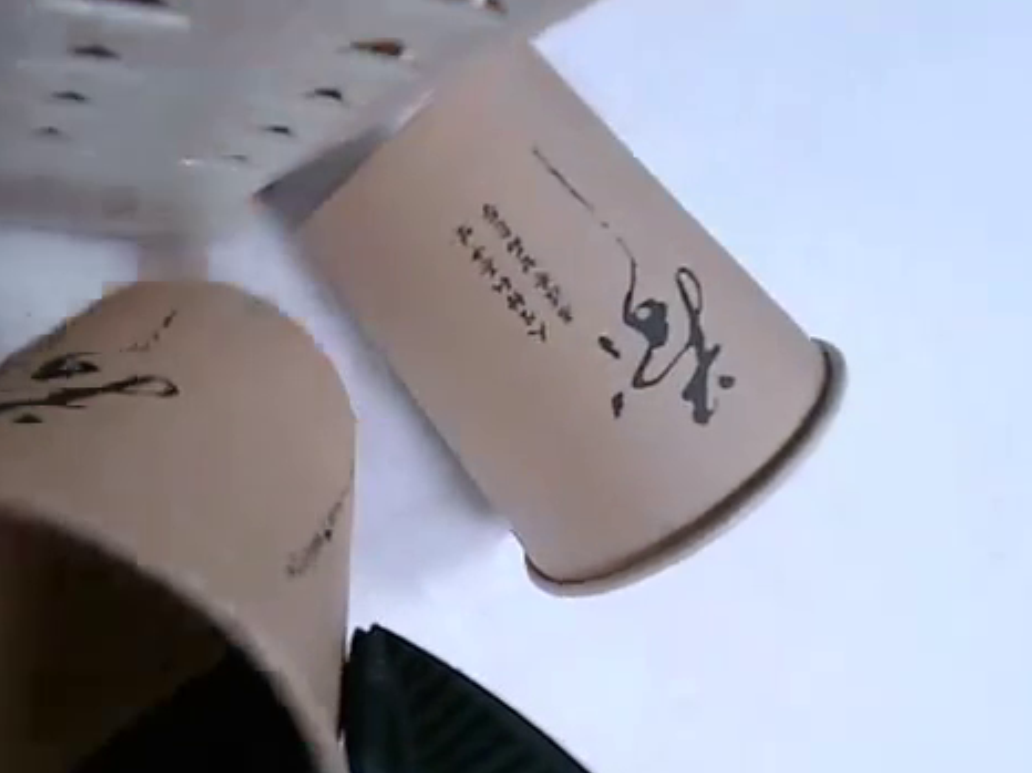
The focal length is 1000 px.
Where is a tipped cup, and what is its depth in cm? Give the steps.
Position in the image: (563, 331)
Edges: (374, 151), (732, 514)
Apparent span = sqrt((732 - 374)^2 + (514 - 151)^2) = 510 px
Actual span ≈ 8.5 cm
Depth = focal length * actual span / apparent span = 1000 * 8.5 / 510 = 16.7 cm
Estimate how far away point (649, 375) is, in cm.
16.6
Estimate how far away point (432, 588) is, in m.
0.22
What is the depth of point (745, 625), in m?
0.27
